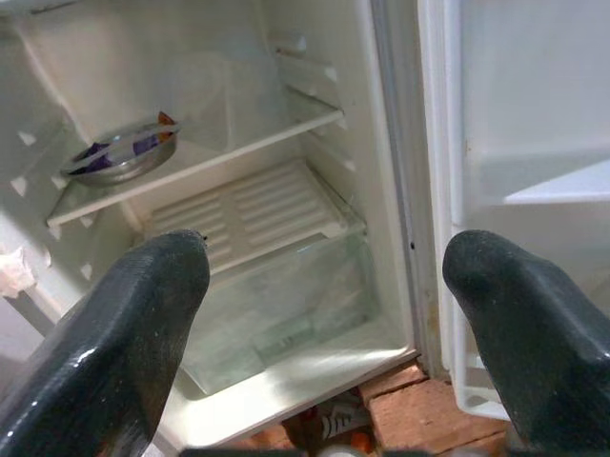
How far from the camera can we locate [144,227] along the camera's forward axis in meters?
0.642

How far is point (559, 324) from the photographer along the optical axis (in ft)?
0.202

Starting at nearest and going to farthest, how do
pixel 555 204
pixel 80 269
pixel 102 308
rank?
pixel 102 308, pixel 555 204, pixel 80 269

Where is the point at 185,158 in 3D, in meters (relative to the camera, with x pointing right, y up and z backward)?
(-0.145, 0.083, -0.453)

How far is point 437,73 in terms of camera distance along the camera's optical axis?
25.3 cm

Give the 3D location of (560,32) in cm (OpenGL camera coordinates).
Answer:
(16.9, 13.1, -25.4)

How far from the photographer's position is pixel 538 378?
0.225ft

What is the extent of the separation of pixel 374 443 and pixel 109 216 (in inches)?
23.51

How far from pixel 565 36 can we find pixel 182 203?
0.572 m

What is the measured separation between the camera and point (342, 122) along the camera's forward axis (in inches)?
18.48

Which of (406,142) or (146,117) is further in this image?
(146,117)

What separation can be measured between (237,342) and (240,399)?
3.71 inches

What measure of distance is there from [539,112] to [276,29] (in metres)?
0.383

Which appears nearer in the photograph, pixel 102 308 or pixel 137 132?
pixel 102 308

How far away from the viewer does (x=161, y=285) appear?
0.070 m

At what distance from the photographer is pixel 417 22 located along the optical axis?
0.895 ft

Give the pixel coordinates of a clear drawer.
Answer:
(286,306)

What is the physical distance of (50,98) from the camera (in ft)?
1.690
